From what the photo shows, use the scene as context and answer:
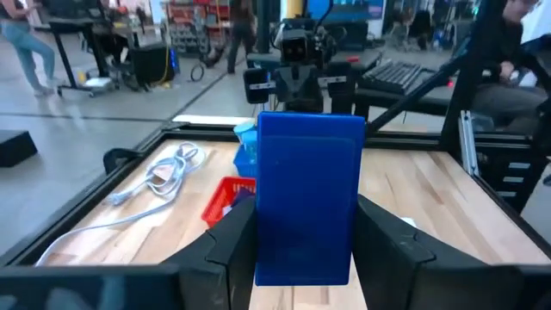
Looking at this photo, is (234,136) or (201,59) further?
(201,59)

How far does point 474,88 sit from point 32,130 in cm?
360.1

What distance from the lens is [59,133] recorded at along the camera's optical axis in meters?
2.707

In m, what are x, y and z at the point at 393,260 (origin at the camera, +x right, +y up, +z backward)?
(0.028, -0.025, -0.068)

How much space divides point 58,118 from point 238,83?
2300mm

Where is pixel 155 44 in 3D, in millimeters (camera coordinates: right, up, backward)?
(-1761, 1627, -3978)

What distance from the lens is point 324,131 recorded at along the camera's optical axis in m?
0.090

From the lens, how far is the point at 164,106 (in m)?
3.388

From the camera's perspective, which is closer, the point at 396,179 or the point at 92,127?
the point at 396,179

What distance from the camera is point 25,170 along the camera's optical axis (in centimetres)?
212.8

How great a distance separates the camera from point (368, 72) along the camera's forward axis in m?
0.981

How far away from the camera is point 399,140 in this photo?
68.6 centimetres

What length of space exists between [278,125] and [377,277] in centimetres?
5.3

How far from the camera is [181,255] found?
0.200 ft

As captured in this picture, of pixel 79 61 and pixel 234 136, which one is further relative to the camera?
pixel 79 61

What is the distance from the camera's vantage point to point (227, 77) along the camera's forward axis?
450.2 centimetres

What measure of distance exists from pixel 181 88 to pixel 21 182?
2.416m
